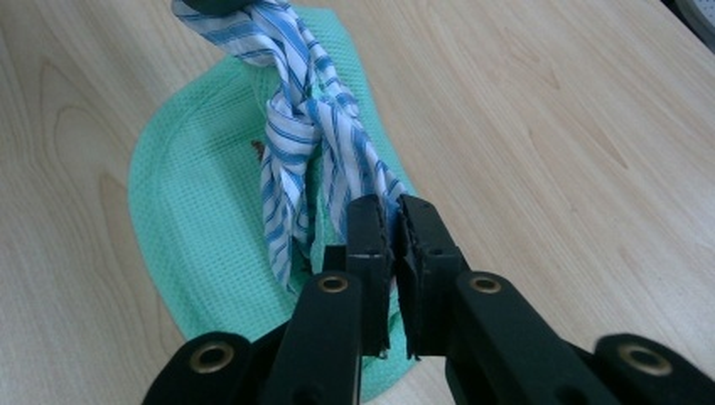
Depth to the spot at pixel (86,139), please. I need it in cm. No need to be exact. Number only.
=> 17
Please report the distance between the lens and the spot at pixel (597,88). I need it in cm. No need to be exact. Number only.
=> 27
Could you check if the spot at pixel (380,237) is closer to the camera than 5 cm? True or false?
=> False.
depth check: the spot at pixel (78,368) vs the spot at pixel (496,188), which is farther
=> spot at pixel (496,188)
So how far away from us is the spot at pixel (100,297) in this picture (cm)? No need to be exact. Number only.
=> 15
